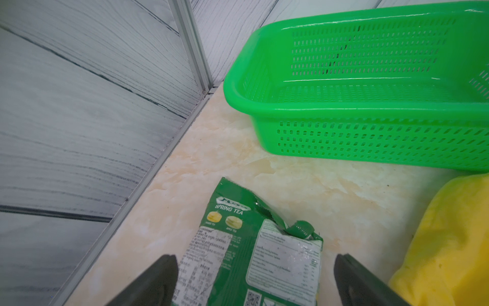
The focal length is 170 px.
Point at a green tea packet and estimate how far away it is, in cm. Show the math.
Position in the image: (238, 238)
Endpoints: (191, 240), (321, 254)
Size in the image = sqrt((321 - 191)**2 + (254 - 240)**2) = 131 px
Actual size ~ 11.6 cm
Depth = focal length * actual size / size in the image = 170 * 11.6 / 131 = 15.1 cm
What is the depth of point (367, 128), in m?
0.163
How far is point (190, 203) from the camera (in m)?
0.212
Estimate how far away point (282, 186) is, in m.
0.208
